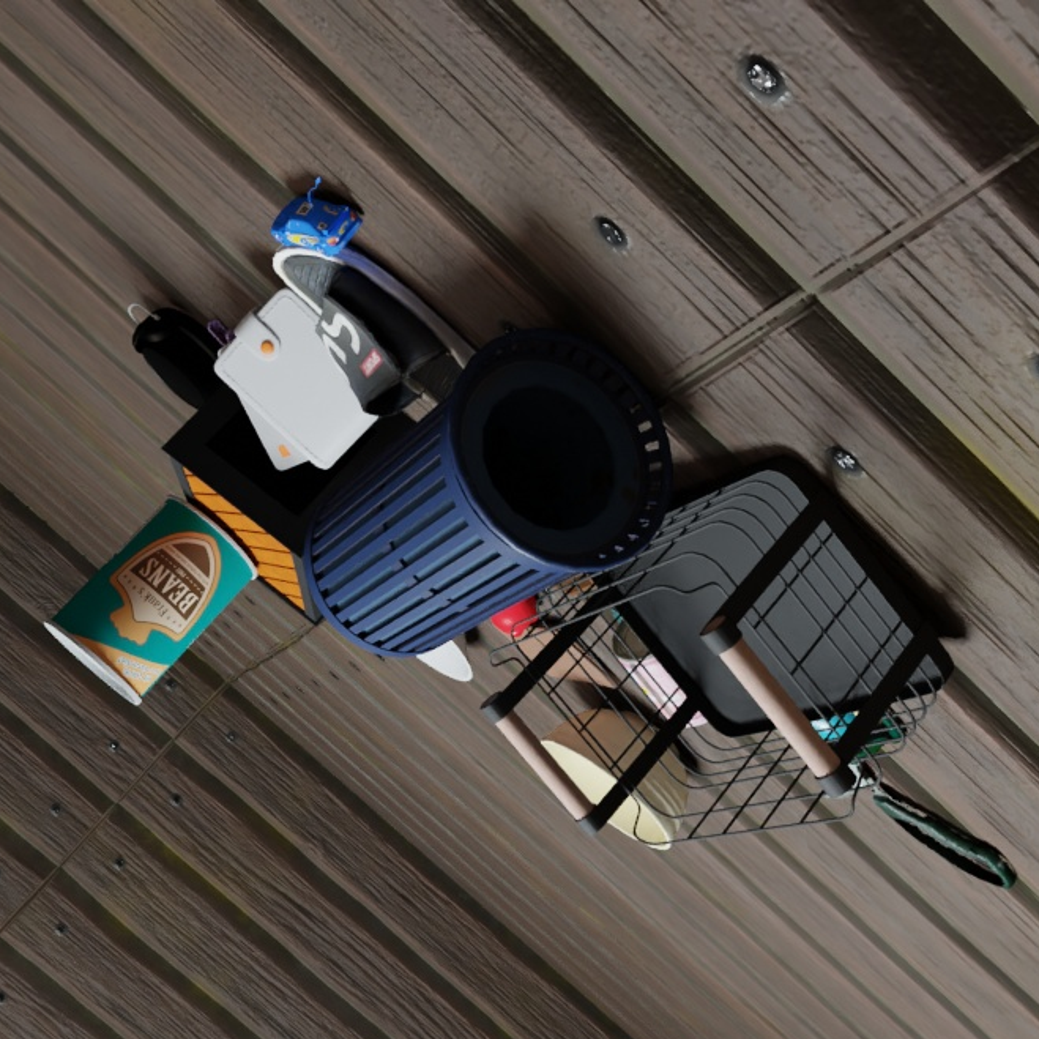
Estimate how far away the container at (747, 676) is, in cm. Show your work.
Edge pixels: (553, 795), (893, 562)
Real size ~ 23.8 cm
Size in pixels = sqrt((893 - 553)**2 + (795 - 562)**2) = 412 px
Focal length ~ 1450 px
Depth = focal length * real size / size in pixels = 1450 * 23.8 / 412 = 83.8 cm
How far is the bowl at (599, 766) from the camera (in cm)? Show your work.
Edge pixels: (567, 719), (677, 840)
Real size ~ 14.9 cm
Size in pixels = sqrt((677 - 567)**2 + (840 - 719)**2) = 164 px
Depth = focal length * real size / size in pixels = 1450 * 14.9 / 164 = 131.7 cm
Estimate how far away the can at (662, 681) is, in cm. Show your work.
Edge pixels: (615, 622), (701, 727)
Real size ~ 9.7 cm
Size in pixels = sqrt((701 - 615)**2 + (727 - 622)**2) = 136 px
Depth = focal length * real size / size in pixels = 1450 * 9.7 / 136 = 103.4 cm
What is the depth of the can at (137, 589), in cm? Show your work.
Edge pixels: (217, 525), (87, 668)
Real size ~ 15.9 cm
Size in pixels = sqrt((217 - 87)**2 + (668 - 525)**2) = 193 px
Depth = focal length * real size / size in pixels = 1450 * 15.9 / 193 = 119.5 cm
